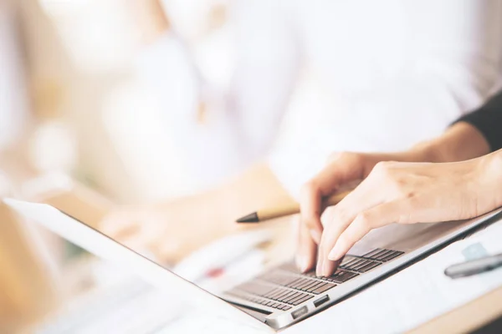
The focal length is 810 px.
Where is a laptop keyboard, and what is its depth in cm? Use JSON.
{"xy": [305, 285], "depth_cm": 71.5}
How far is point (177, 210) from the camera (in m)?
0.95
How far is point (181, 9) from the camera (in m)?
0.93
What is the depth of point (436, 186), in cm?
69.7
